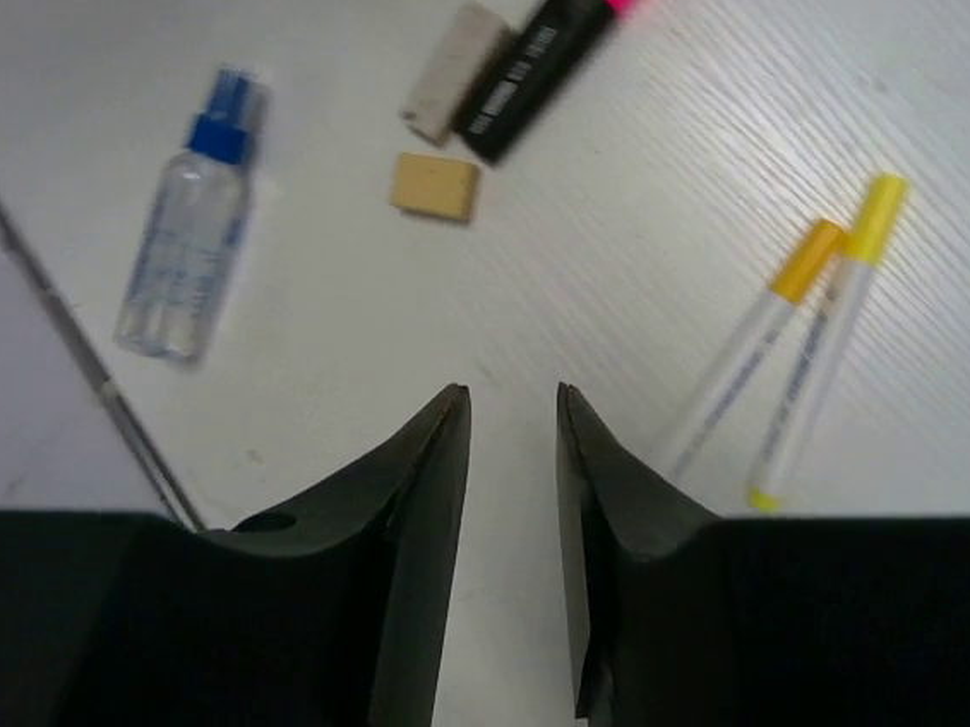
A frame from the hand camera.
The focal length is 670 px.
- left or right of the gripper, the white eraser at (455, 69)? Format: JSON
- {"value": "left"}
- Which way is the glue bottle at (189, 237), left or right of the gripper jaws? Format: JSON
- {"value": "left"}
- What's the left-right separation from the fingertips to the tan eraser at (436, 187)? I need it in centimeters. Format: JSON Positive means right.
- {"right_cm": -3.6}
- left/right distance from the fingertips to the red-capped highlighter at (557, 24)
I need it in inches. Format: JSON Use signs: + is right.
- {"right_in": 0.5}
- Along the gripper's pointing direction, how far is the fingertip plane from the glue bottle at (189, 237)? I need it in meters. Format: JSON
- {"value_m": 0.129}
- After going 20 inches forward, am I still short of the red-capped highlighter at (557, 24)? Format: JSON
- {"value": false}
